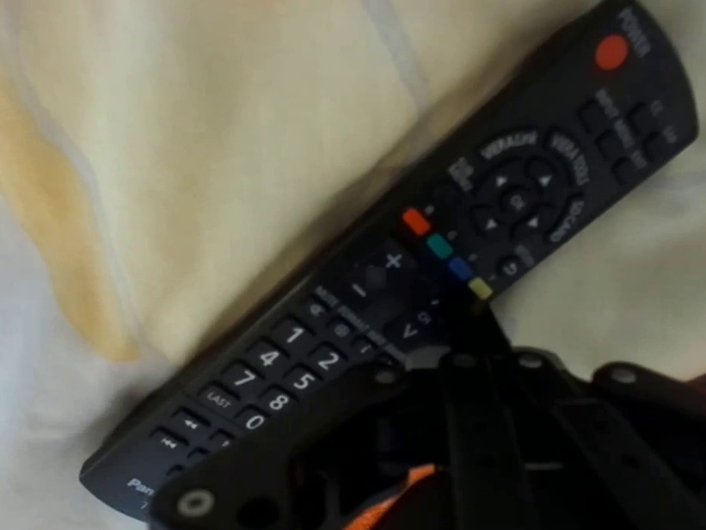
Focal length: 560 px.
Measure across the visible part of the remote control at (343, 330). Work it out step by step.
True span ~ 20.9 cm
Edge pixels: (130, 515), (671, 46)
Apparent span = sqrt((671 - 130)**2 + (515 - 46)**2) = 716 px
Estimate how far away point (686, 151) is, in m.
0.16
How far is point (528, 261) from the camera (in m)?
0.16
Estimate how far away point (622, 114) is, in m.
0.14
